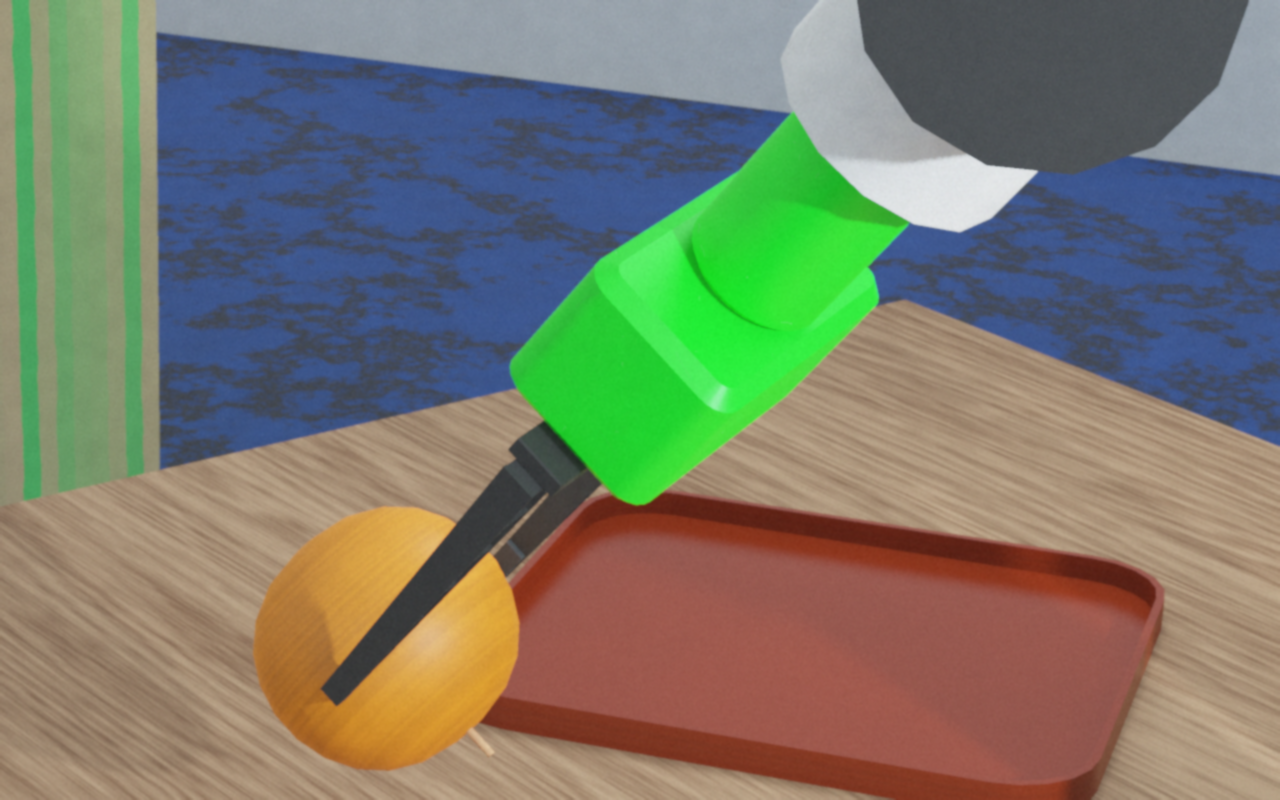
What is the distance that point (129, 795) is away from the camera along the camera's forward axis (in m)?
1.058

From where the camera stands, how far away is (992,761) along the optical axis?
3.617ft

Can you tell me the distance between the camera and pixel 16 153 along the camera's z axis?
8.116 feet

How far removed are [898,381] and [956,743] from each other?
38.0cm

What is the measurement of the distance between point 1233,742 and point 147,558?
1.374 ft

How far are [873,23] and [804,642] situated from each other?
479 millimetres

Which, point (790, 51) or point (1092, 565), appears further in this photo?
point (1092, 565)

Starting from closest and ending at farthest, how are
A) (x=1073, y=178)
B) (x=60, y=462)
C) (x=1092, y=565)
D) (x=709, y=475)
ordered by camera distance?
(x=1092, y=565)
(x=709, y=475)
(x=60, y=462)
(x=1073, y=178)

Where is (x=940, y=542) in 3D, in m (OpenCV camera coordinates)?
(0.119, 0.056, 1.269)

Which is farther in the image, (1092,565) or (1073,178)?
(1073,178)

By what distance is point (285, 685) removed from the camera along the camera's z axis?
95.3 cm

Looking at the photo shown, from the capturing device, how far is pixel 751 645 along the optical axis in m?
1.184

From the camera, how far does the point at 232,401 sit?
3.246m

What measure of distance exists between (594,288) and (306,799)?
0.977 ft

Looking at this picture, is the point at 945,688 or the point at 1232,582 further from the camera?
the point at 1232,582

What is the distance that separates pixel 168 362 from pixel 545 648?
2.224 m

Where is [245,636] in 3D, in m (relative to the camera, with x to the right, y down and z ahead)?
(-0.145, 0.087, 1.179)

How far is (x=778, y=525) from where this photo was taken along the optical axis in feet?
4.224

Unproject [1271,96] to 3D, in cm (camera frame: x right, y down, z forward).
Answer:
(82.2, -39.5, 418.3)

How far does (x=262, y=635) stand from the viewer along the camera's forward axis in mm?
961

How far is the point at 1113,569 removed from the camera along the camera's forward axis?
124.9 centimetres

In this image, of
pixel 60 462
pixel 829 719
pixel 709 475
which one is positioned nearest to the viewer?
pixel 829 719

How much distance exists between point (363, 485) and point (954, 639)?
0.883 ft
